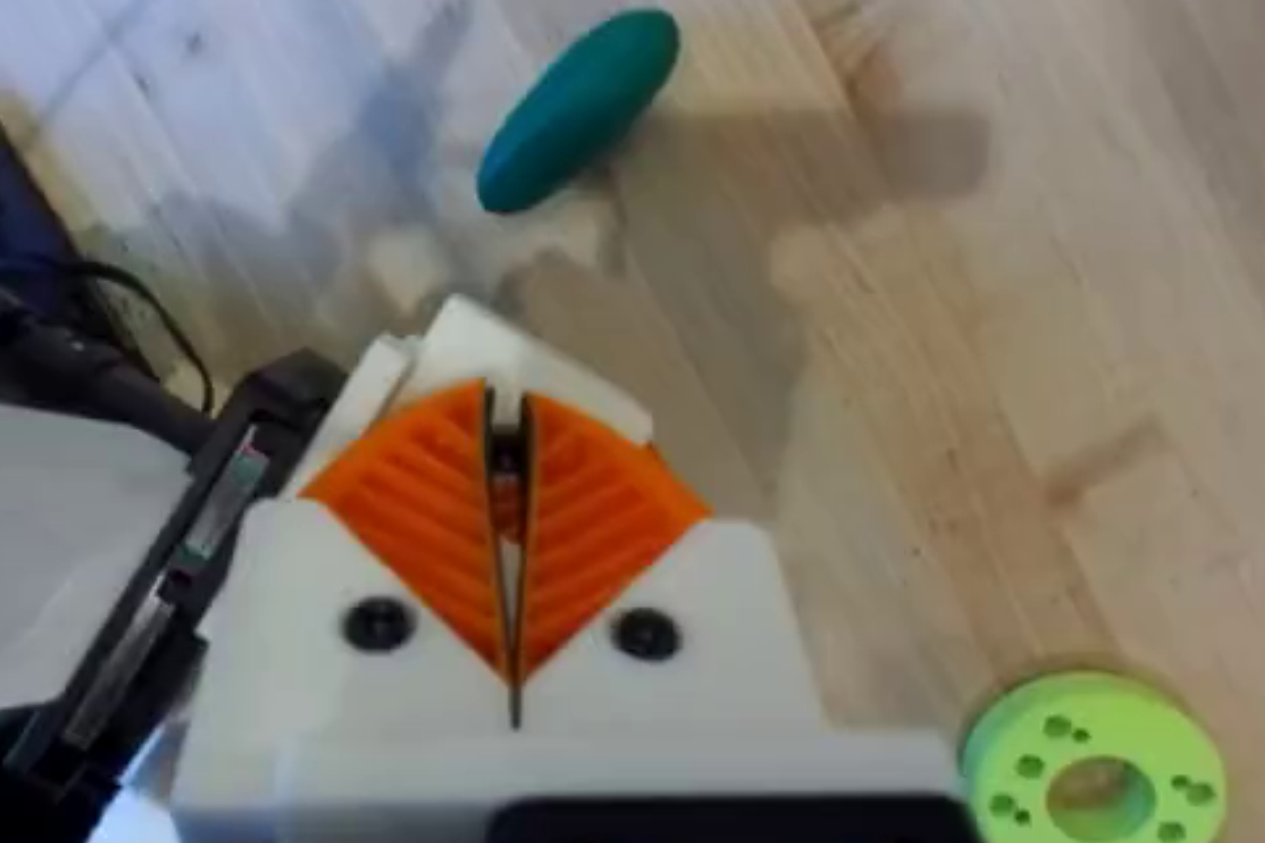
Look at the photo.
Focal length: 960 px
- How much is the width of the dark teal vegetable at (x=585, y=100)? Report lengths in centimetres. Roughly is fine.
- Around 3 cm across.
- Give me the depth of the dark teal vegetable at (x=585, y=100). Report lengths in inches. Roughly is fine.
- I'd estimate 13 in.
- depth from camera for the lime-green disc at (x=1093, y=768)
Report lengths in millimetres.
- Close to 374 mm.
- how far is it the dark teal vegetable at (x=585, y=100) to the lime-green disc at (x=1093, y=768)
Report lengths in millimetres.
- About 324 mm apart.
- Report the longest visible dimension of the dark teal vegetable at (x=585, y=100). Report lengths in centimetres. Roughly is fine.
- 9 cm, roughly.
